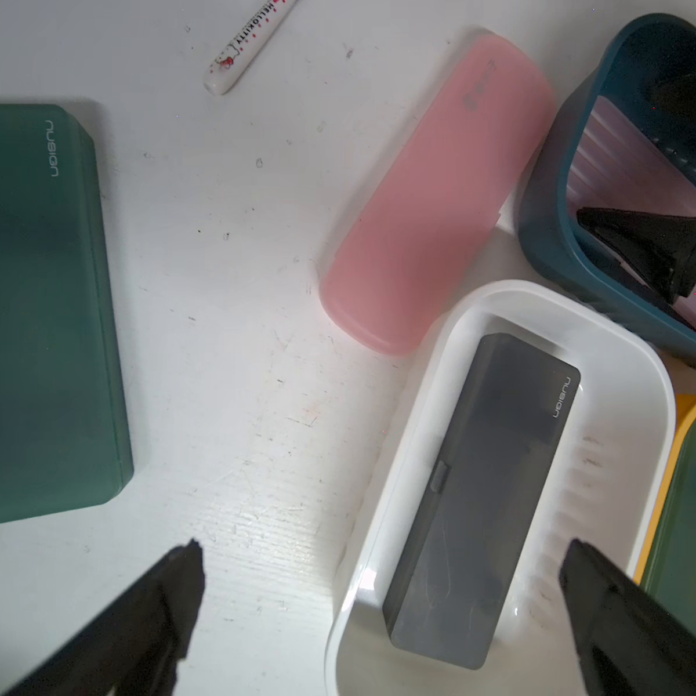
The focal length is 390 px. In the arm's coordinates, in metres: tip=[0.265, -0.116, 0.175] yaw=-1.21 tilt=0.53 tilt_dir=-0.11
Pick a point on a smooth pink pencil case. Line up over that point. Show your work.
Smooth pink pencil case: pixel (437, 192)
Spot straight below the gripper: (319, 423)
Gap right in the picture: about 0.075 m
Gap up in the picture: about 0.140 m
Picture right, in the arm's axes = (cos(yaw), sin(yaw)) = (cos(-1.21), sin(-1.21)) = (0.353, -0.936)
Picture up, in the arm's axes = (-sin(yaw), cos(yaw)) = (0.936, 0.353)
Move = gap right * picture right + gap up * picture up = 0.075 * (0.353, -0.936) + 0.140 * (0.936, 0.353) = (0.158, -0.021) m
New position = tip + move = (0.265, -0.116) + (0.158, -0.021) = (0.423, -0.137) m
Length of the move = sqrt(0.158^2 + (-0.021)^2) = 0.159 m
Lined up already (within 0.02 m)? 0.159 >= 0.02, so no
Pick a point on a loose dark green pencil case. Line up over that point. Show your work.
Loose dark green pencil case: pixel (20, 313)
Spot straight below the gripper: (319, 423)
Gap right in the picture: about -0.151 m
Gap up in the picture: about 0.064 m
Picture right, in the arm's axes = (cos(yaw), sin(yaw)) = (cos(-1.21), sin(-1.21)) = (0.353, -0.936)
Picture up, in the arm's axes = (-sin(yaw), cos(yaw)) = (0.936, 0.353)
Move = gap right * picture right + gap up * picture up = -0.151 * (0.353, -0.936) + 0.064 * (0.936, 0.353) = (0.007, 0.164) m
New position = tip + move = (0.265, -0.116) + (0.007, 0.164) = (0.272, 0.048) m
Length of the move = sqrt(0.007^2 + 0.164^2) = 0.164 m
Lined up already (within 0.02 m)? 0.164 >= 0.02, so no
